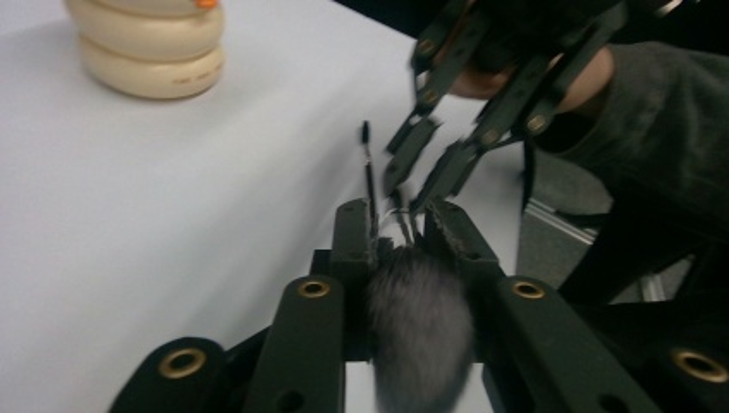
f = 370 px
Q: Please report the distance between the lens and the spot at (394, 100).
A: 38.0 centimetres
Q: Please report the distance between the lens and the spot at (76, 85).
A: 26.8 centimetres
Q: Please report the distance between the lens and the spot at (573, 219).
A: 134.4 centimetres
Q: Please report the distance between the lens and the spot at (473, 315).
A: 7.7 centimetres
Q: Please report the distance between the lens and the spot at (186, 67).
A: 27.0 centimetres
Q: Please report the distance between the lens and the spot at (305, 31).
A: 41.8 centimetres
